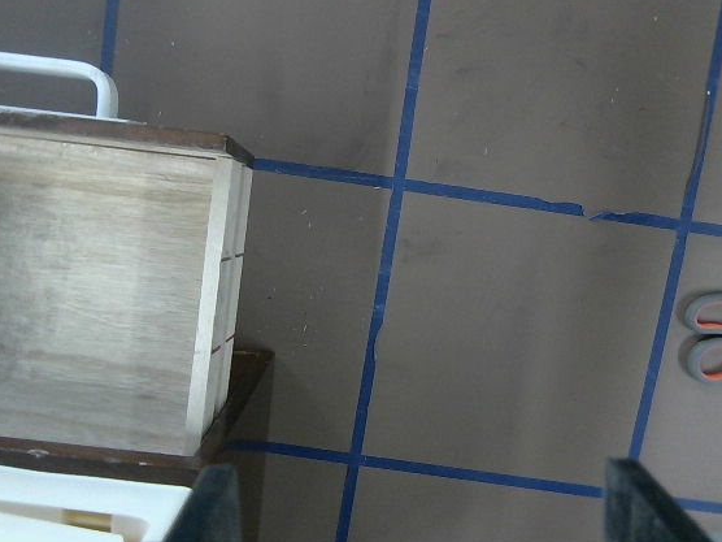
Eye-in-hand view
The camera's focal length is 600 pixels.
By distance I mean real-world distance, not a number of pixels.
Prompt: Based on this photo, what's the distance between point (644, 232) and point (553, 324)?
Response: About 0.106 meters.

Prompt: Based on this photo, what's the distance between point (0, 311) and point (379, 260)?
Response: About 0.271 meters.

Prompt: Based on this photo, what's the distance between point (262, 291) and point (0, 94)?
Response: About 0.262 meters.

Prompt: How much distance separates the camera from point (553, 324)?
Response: About 0.506 meters.

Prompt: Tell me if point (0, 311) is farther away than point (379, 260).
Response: No.

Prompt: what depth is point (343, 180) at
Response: About 0.491 meters.

